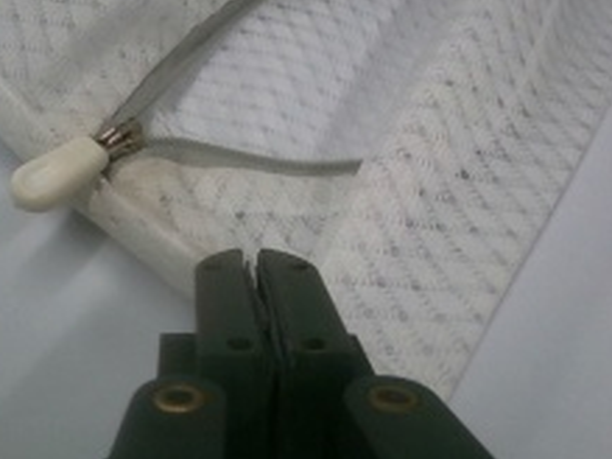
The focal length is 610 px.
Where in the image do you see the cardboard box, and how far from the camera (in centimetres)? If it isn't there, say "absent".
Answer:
absent
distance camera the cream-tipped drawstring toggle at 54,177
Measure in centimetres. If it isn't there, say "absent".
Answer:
9.7 centimeters
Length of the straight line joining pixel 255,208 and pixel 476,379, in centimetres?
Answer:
5.4 centimeters
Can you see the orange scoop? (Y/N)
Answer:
N
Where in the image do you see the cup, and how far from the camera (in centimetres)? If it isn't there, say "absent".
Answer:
absent
